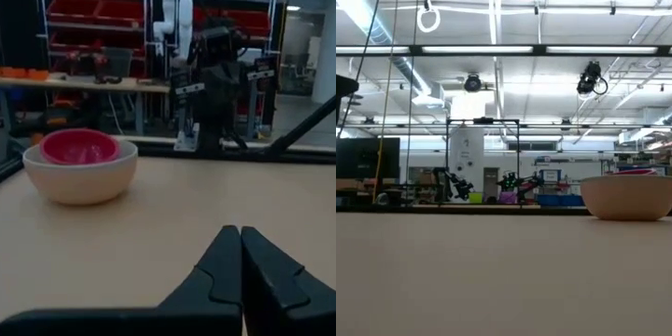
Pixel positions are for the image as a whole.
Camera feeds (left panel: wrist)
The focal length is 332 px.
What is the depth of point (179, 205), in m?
0.55
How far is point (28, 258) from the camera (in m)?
0.39
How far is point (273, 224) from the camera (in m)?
0.50
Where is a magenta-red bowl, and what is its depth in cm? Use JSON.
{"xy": [77, 146], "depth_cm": 55.5}
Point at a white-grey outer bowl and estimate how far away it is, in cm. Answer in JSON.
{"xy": [80, 176], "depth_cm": 47.1}
